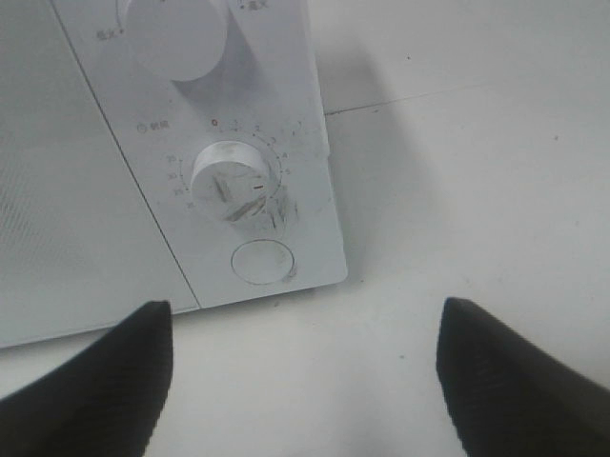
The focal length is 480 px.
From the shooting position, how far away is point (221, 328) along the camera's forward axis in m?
0.298

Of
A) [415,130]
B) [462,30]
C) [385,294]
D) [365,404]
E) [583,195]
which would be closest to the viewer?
[365,404]

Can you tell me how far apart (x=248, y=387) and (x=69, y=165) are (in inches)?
5.81

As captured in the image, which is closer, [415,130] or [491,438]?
[491,438]

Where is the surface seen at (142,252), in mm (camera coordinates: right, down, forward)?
(-88, 23, 259)

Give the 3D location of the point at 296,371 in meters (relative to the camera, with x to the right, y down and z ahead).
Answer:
(-0.004, 0.090, 0.264)

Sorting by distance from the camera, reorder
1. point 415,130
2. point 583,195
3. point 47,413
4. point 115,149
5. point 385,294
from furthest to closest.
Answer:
point 415,130 → point 583,195 → point 385,294 → point 115,149 → point 47,413

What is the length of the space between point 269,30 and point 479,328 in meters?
0.143

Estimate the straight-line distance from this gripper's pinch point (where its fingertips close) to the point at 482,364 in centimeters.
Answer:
4.3

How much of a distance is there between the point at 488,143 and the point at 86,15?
32.6cm

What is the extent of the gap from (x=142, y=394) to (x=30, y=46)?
0.512 ft

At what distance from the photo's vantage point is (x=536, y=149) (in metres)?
0.387

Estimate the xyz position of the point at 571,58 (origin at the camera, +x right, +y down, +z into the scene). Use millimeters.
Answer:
(278, -158, 500)

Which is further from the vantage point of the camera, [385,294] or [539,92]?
[539,92]

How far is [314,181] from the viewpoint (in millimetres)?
238

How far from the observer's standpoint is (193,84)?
7.98 inches

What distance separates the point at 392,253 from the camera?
32.2cm

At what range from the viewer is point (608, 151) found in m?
0.371

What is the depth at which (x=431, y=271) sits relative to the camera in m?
0.304

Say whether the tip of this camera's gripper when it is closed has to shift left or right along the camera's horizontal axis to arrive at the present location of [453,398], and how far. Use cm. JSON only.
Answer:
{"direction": "right", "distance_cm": 3.4}

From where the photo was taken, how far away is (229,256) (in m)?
0.265

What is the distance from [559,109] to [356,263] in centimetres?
25.4

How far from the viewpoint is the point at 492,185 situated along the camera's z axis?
0.362m

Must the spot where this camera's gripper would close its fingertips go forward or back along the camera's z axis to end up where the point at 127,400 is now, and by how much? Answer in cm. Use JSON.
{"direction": "back", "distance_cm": 2.9}

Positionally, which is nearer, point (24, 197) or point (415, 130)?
point (24, 197)

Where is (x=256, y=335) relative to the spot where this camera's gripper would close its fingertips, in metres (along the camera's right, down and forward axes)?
(-0.029, 0.045, 0.168)
